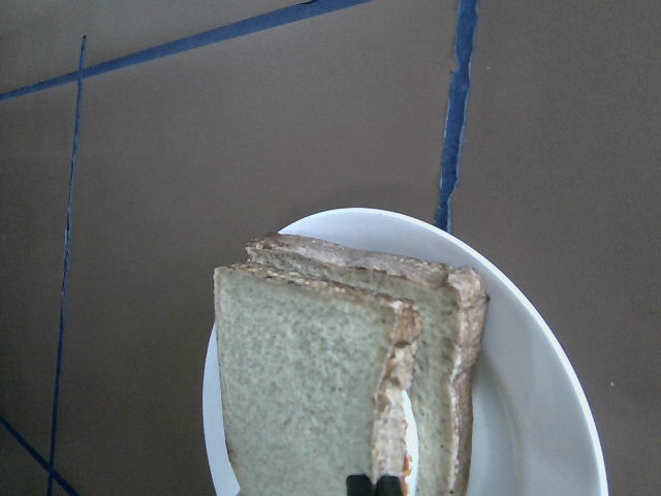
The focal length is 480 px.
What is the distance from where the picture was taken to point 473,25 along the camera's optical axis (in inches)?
8.30

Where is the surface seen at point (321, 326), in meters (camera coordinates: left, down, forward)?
(0.004, 0.028, 0.166)

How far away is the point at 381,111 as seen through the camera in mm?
241

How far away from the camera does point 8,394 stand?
0.566 m

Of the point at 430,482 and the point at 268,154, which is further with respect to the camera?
the point at 268,154

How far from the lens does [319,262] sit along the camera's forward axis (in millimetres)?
199

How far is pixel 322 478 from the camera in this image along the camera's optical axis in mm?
171

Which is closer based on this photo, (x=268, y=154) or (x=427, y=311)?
(x=427, y=311)

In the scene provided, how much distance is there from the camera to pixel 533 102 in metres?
0.193

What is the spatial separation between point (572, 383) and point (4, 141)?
2.277 feet

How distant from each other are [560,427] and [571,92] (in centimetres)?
12.3

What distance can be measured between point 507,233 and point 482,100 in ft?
0.192

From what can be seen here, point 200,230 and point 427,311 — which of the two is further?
point 200,230

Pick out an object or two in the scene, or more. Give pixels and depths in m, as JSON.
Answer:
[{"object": "bread", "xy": [298, 393], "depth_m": 0.176}]

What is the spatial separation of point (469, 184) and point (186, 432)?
0.261 meters

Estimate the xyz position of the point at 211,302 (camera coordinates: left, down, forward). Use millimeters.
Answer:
(82, 38, 324)

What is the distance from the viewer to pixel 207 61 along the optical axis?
336 millimetres

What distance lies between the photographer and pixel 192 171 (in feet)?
1.125
